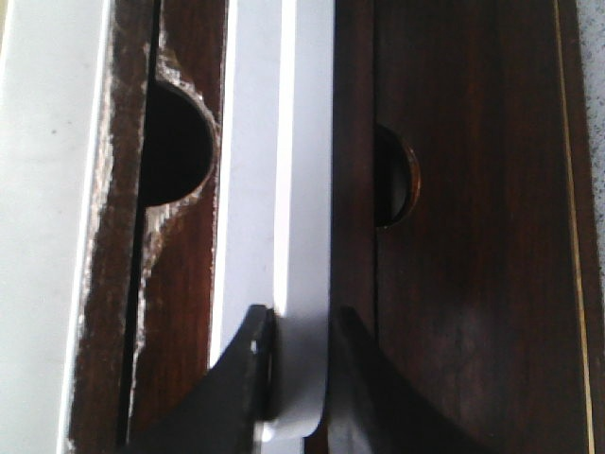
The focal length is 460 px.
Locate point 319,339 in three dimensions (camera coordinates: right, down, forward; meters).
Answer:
(0.004, 0.030, 0.107)

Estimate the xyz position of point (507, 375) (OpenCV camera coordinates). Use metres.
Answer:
(0.080, 0.065, 0.183)

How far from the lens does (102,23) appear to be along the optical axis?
152 millimetres

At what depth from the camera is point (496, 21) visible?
211 millimetres

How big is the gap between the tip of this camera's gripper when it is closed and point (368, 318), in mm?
44

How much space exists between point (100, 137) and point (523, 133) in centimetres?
17.1

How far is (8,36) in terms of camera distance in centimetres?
14.2

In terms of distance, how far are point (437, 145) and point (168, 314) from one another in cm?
12.3

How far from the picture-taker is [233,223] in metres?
0.131

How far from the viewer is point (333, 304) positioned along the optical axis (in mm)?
145

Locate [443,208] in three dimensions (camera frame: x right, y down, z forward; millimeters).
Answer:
(56, 0, 187)

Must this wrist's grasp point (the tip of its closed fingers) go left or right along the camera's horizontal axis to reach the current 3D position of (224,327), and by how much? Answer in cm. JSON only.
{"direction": "left", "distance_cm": 2.1}

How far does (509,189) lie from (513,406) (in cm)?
8.6

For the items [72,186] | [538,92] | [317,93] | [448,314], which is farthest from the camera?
[538,92]

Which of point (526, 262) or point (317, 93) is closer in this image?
point (317, 93)

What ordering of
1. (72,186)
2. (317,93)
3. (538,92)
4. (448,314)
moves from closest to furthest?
(317,93) < (72,186) < (448,314) < (538,92)

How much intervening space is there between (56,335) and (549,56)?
231 mm

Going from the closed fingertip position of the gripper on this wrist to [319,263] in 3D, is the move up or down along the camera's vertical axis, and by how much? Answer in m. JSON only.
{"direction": "up", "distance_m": 0.020}

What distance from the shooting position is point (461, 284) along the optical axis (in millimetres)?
184

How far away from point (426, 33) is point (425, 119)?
0.126 ft

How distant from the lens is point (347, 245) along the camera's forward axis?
0.500 ft

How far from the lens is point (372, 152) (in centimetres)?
16.5

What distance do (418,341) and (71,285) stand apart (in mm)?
118

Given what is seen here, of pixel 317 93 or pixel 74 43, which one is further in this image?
pixel 74 43

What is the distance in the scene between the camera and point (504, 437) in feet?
0.584

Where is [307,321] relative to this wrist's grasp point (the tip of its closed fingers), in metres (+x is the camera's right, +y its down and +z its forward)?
(0.001, -0.007, -0.010)

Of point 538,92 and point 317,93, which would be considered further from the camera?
point 538,92
